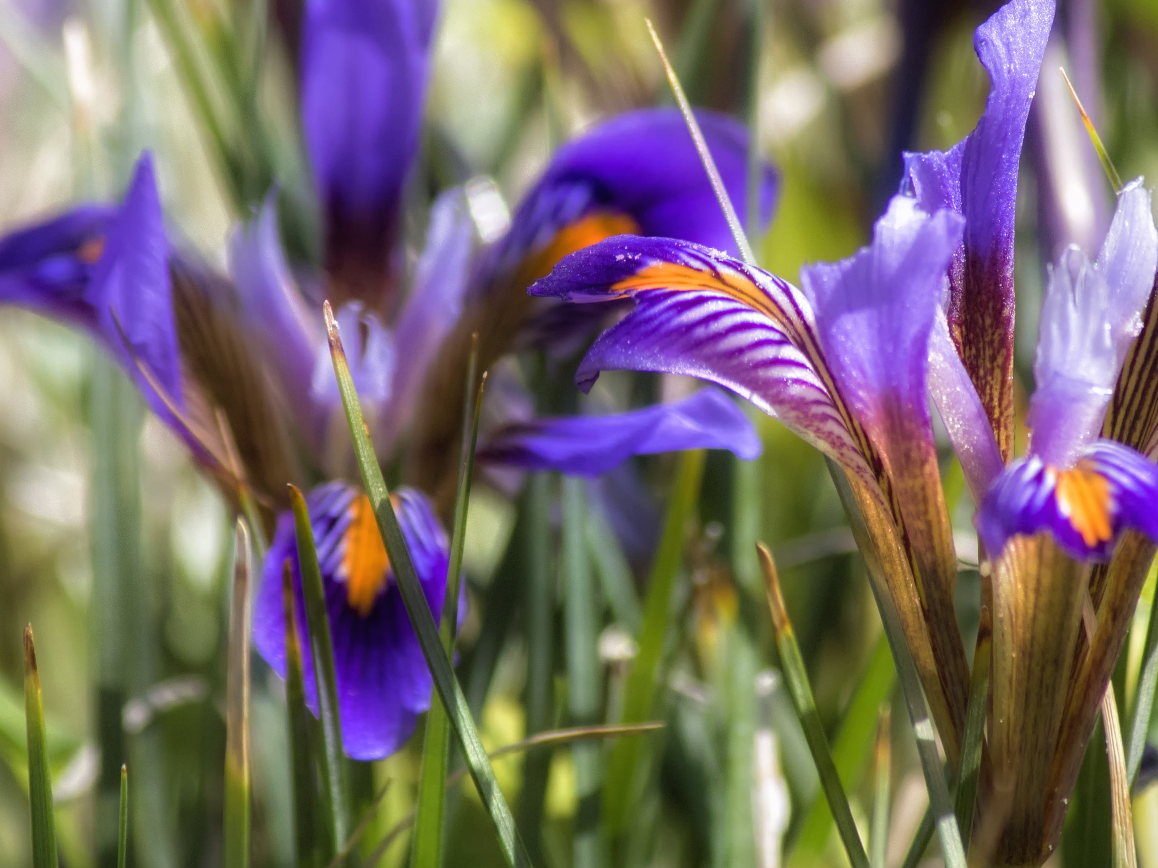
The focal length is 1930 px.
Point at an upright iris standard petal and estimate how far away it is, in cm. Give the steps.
Location: (990, 197)
Endpoints: (996, 433), (1006, 5)
Apparent size = √((1006 - 996)² + (433 - 5)²) = 428 px
Actual size ≈ 3.0 cm
Depth = focal length · actual size / apparent size = 1930 · 3.0 / 428 = 13.5 cm
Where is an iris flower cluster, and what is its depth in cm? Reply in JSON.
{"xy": [964, 387], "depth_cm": 13.4}
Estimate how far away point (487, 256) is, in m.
0.173
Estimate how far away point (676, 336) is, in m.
0.130
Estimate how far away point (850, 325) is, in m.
0.128
